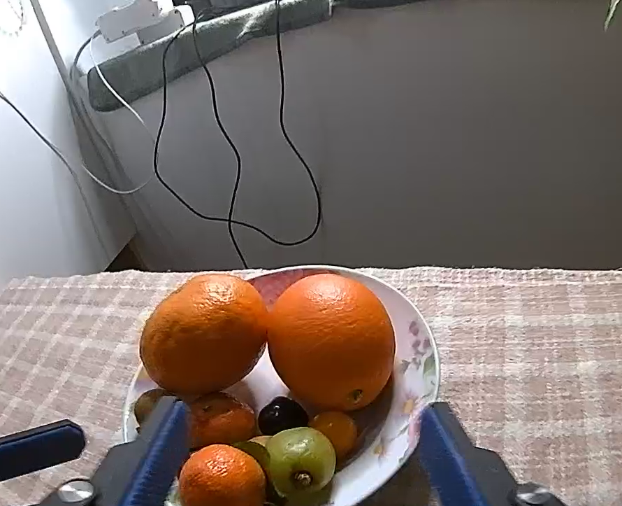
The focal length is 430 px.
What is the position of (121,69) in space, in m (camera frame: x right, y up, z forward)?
(-0.283, 0.285, 0.568)

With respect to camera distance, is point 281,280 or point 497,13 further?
point 497,13

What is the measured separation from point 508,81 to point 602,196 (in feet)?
0.686

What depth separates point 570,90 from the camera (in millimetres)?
429

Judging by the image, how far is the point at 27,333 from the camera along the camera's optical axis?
374 millimetres

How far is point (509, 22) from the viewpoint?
40.8cm

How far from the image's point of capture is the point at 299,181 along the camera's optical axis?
0.617 metres

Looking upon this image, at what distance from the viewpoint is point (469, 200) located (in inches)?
22.19

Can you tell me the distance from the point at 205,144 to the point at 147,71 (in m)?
0.144

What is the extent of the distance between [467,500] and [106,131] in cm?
73.4

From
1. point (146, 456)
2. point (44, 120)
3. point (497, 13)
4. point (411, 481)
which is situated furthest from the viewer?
point (44, 120)

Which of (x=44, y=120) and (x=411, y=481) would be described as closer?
(x=411, y=481)

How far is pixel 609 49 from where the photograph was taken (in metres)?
0.379

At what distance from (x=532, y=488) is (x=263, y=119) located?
0.552 meters

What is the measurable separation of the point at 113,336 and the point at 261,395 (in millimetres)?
167

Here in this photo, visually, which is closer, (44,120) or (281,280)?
(281,280)

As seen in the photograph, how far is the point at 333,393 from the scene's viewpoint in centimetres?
19.3

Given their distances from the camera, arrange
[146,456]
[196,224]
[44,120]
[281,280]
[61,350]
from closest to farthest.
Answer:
[146,456] < [281,280] < [61,350] < [44,120] < [196,224]

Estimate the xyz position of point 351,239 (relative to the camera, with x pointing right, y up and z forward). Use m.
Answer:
(0.062, 0.022, 0.663)

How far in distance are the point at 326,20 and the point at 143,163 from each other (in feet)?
1.242

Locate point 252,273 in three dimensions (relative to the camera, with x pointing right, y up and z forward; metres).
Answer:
(-0.049, -0.017, 0.360)

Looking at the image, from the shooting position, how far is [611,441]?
16.5cm

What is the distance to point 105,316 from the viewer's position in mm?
361
